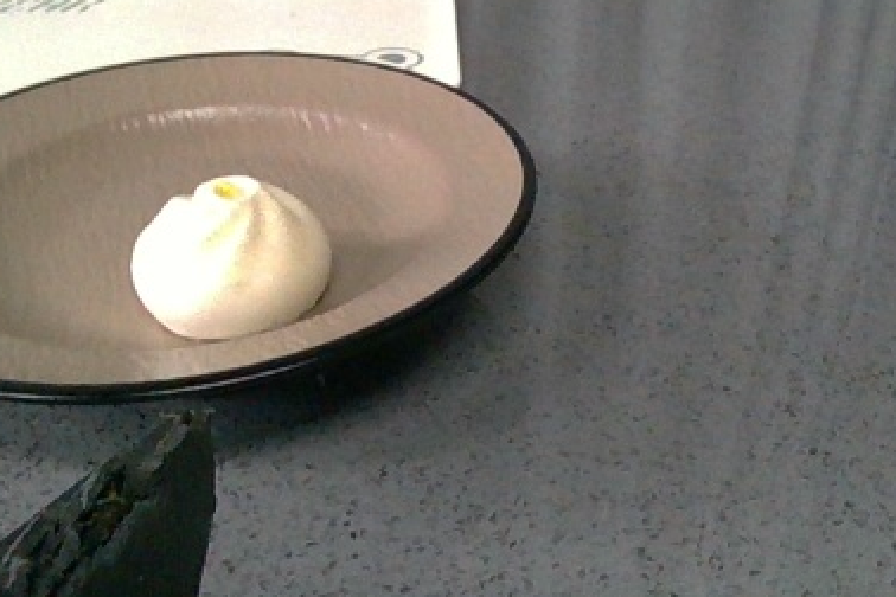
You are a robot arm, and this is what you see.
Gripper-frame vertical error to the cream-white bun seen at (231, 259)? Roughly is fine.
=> 67mm down.
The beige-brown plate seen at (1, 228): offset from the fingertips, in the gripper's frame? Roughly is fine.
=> 174mm left, 88mm down and 195mm forward.
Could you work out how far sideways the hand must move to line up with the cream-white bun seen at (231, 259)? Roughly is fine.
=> 81mm left.
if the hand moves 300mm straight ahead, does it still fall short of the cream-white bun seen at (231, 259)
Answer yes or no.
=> No.
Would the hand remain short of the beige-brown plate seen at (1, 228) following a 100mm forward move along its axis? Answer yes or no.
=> Yes.
